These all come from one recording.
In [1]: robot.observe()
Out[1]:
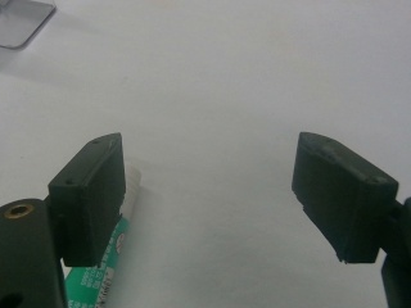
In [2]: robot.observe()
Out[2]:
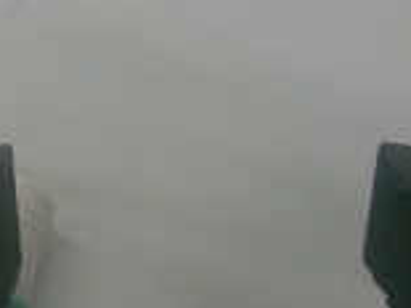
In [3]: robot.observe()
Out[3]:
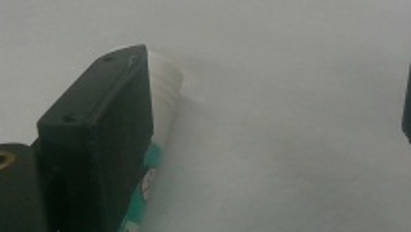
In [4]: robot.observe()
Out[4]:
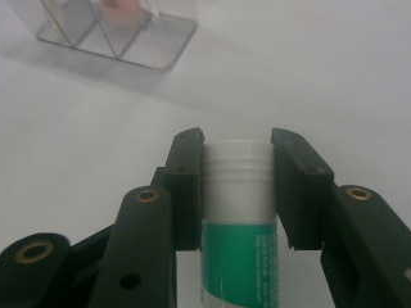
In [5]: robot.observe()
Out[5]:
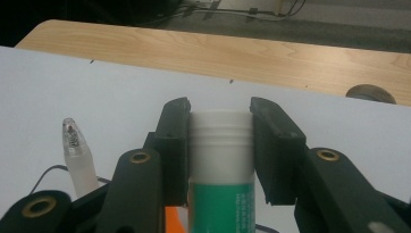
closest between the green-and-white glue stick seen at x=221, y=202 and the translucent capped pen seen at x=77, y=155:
The green-and-white glue stick
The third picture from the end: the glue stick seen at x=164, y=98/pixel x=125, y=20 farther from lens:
Pixel x=125, y=20
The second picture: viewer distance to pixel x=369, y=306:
0.14 m
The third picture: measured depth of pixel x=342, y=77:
0.15 m
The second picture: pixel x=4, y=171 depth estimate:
0.09 m
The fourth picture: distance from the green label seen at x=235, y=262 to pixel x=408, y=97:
0.16 m
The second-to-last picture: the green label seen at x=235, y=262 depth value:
0.09 m
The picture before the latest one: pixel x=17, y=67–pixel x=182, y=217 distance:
0.22 m
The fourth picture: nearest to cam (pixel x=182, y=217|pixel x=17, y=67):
Pixel x=182, y=217
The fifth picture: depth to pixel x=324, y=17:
1.40 m
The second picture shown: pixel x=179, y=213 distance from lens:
0.15 m
